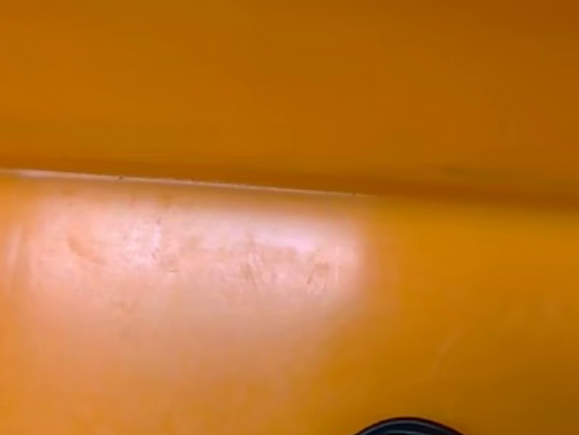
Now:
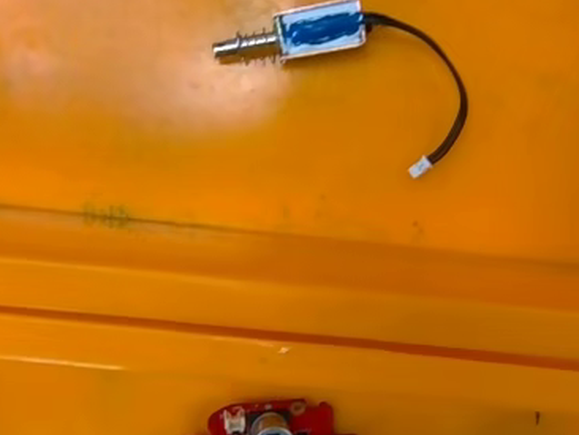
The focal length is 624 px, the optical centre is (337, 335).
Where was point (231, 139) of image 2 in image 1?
out of view
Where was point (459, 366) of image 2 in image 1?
out of view
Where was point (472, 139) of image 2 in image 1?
out of view
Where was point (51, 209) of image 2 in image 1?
out of view
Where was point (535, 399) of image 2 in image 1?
out of view
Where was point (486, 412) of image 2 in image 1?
out of view
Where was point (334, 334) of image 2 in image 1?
out of view
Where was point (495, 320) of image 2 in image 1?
out of view
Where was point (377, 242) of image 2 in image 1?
out of view
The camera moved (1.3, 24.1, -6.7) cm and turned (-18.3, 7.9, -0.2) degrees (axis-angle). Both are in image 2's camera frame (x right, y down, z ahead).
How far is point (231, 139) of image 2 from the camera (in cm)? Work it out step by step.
In image 1: out of view, so can't triangulate
Estimated depth ≈ 23.2 cm
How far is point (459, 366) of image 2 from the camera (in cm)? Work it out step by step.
In image 1: out of view, so can't triangulate
Estimated depth ≈ 19.5 cm
